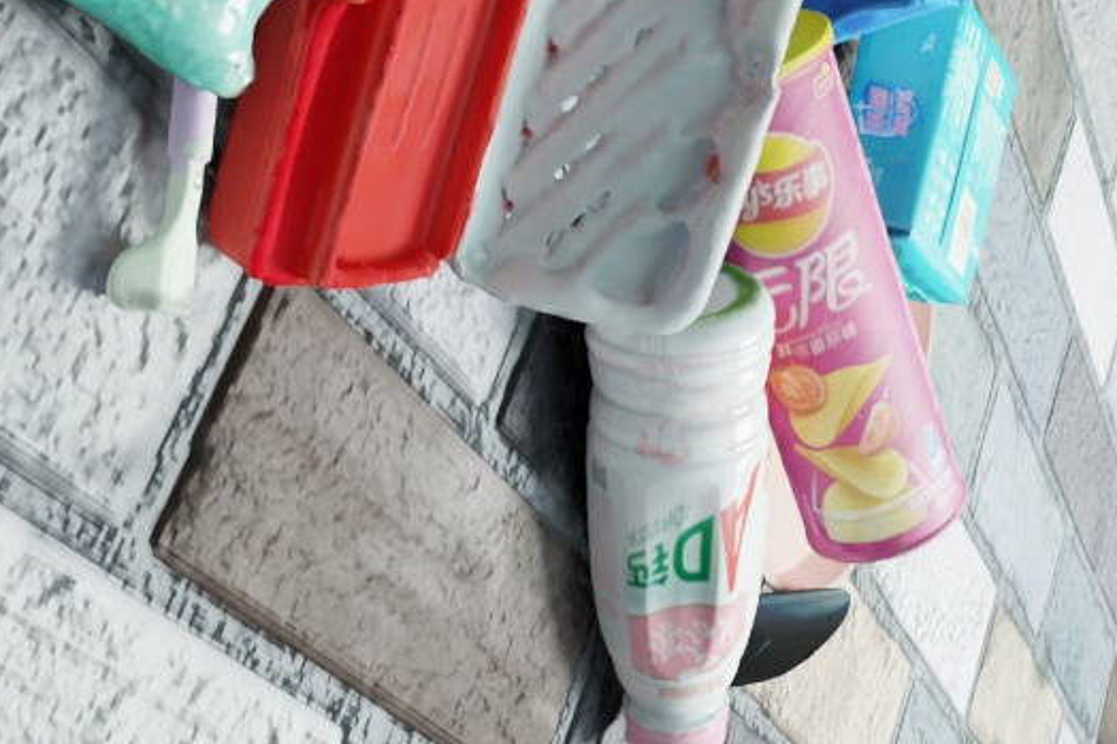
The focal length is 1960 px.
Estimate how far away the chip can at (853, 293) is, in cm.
75.5
